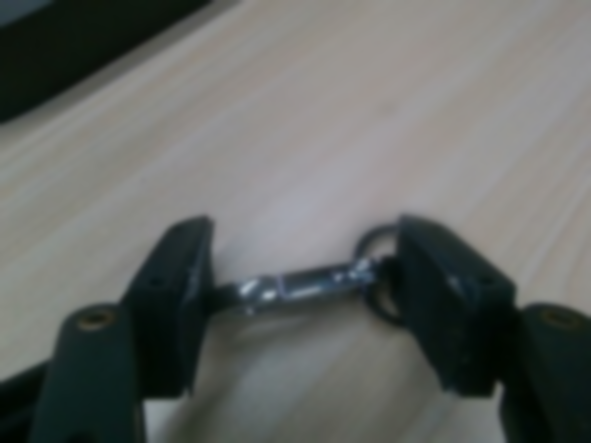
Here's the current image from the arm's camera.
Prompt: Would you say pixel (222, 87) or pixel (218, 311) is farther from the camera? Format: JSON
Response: {"result": "pixel (222, 87)"}

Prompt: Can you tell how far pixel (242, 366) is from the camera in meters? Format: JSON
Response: {"result_m": 0.101}

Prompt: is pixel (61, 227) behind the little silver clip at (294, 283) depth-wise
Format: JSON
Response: {"result": true}

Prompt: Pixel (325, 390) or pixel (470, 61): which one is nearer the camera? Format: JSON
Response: {"result": "pixel (325, 390)"}

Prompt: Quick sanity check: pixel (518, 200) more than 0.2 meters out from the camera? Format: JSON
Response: {"result": false}

